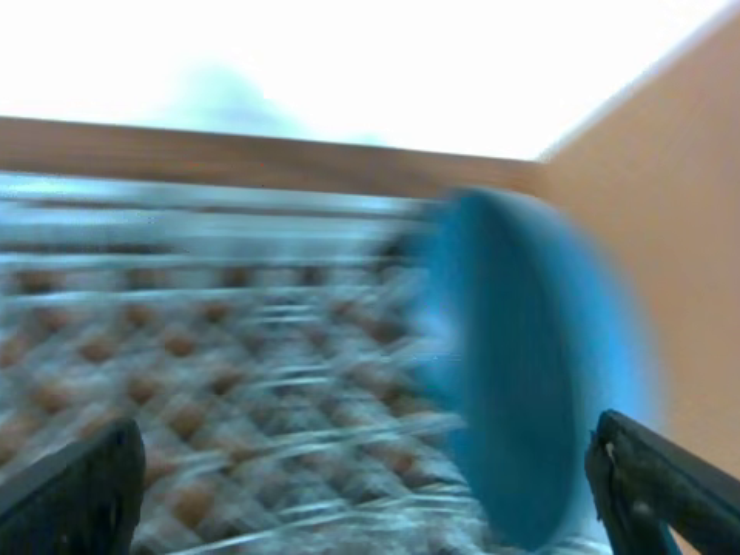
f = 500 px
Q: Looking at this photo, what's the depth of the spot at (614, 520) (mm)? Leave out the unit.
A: 81
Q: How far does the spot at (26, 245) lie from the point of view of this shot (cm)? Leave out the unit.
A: 32.0
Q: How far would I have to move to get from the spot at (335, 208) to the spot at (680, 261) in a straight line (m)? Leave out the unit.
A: 0.319
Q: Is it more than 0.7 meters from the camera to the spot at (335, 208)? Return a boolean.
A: False
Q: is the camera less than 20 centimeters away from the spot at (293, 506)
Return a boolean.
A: False
